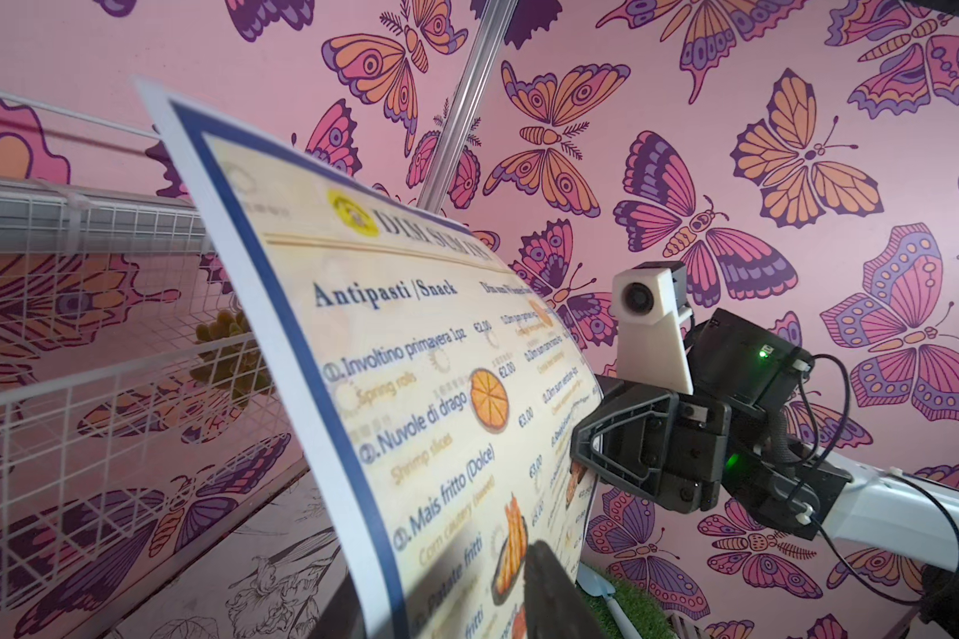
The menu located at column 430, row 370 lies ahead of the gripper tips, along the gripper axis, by 2.8 centimeters.
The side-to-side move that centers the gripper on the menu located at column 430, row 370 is 0.8 centimeters left.
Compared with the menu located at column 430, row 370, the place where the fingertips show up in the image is lower.
